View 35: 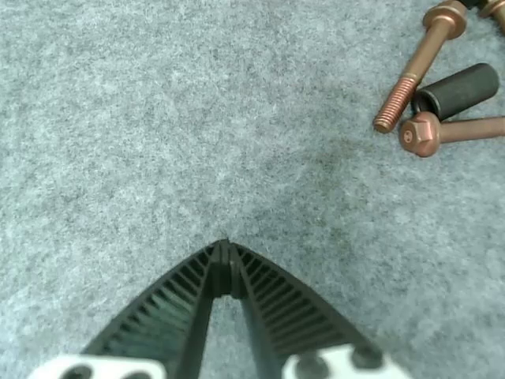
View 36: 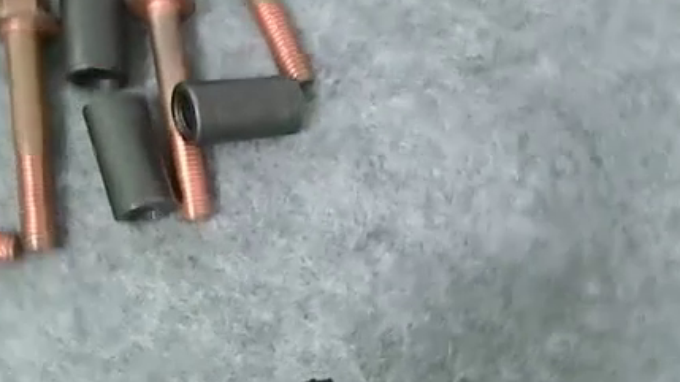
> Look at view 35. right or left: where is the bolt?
right
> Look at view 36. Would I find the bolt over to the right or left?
left
